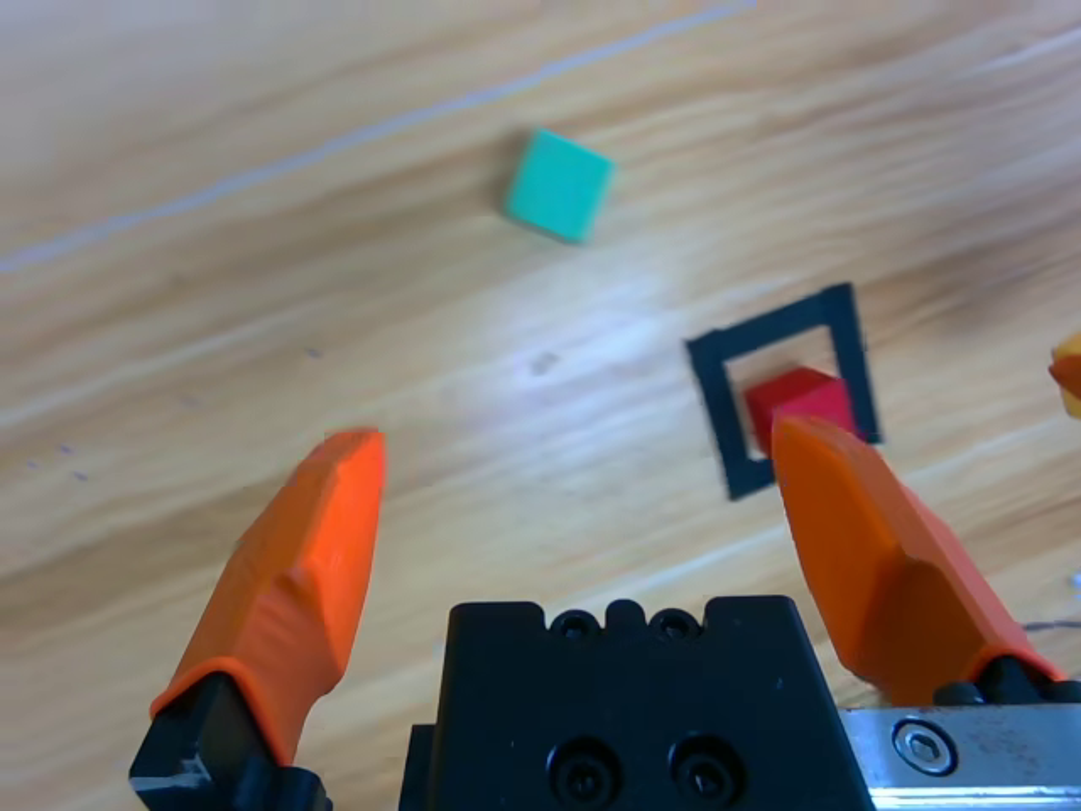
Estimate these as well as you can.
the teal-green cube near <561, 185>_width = 4.0cm.
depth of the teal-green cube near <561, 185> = 30.3cm.
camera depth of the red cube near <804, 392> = 34.7cm.
